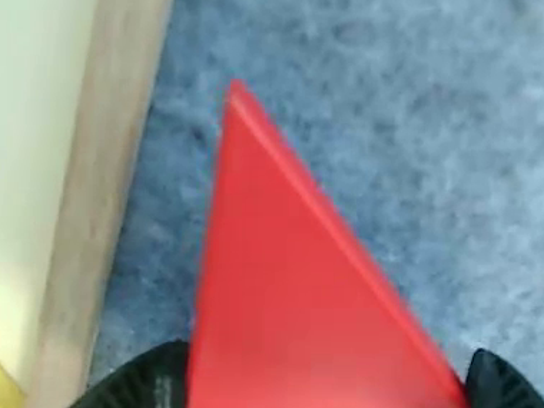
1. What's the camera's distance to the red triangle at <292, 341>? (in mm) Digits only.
99
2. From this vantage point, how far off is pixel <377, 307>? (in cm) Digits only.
9.6
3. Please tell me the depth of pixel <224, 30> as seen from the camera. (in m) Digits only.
0.106
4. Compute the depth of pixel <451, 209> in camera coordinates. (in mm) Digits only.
115
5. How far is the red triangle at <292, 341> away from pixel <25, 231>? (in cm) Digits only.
5.3
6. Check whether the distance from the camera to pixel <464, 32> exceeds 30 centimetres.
No
